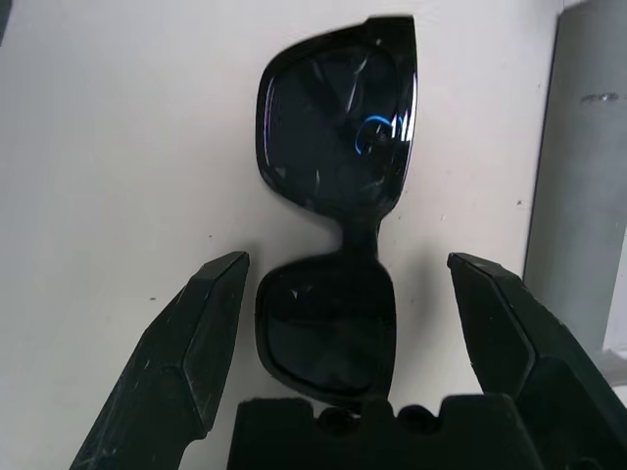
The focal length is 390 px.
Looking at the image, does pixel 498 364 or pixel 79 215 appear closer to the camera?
pixel 498 364

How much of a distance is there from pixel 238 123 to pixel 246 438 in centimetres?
10.3

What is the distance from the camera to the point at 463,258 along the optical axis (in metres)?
0.119

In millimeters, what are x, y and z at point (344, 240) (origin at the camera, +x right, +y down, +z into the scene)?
(13, 2, 144)

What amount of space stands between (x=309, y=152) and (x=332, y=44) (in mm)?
35

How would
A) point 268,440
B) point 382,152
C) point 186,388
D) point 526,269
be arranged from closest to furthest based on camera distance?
point 268,440 < point 186,388 < point 382,152 < point 526,269

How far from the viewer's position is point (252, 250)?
0.477ft

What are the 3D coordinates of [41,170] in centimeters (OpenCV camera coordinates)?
(-8.7, -2.0, 12.4)

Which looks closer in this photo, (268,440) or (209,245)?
(268,440)

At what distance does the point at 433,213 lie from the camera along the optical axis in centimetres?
15.7

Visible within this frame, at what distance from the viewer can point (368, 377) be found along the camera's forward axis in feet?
0.455

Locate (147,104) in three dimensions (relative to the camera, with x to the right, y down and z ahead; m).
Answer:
(-0.053, -0.043, 0.126)

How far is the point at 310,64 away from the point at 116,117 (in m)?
0.066

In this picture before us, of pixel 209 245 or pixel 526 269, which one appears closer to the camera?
pixel 209 245

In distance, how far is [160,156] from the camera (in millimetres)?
131

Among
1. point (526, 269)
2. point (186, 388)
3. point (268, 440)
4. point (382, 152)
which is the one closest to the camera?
point (268, 440)

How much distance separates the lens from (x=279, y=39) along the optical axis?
0.129 m

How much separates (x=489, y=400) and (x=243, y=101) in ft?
0.371

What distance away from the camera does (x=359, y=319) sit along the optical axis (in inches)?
5.44

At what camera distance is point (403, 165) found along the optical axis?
0.129m

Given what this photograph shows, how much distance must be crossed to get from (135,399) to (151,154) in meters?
0.086

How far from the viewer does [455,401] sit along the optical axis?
63mm

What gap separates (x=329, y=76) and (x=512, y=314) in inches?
3.50
